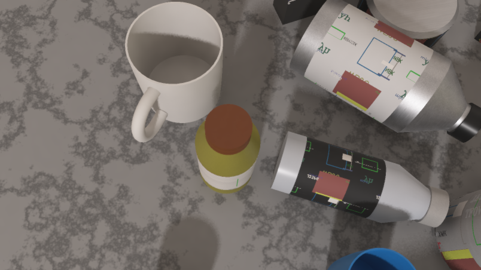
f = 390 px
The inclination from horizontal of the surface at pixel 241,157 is 63 degrees.
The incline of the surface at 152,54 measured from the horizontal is 88 degrees.
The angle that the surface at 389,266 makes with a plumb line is 2 degrees.
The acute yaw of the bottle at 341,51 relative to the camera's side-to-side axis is 34 degrees.
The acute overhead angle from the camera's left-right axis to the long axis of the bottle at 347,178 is 17 degrees.
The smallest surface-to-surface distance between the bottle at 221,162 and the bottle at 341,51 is 3 in.
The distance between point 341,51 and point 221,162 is 5 in.
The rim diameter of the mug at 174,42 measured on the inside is 3 in.
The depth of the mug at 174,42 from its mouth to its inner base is 3 in.
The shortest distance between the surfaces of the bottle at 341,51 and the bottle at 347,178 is 1 in.
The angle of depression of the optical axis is 70 degrees.
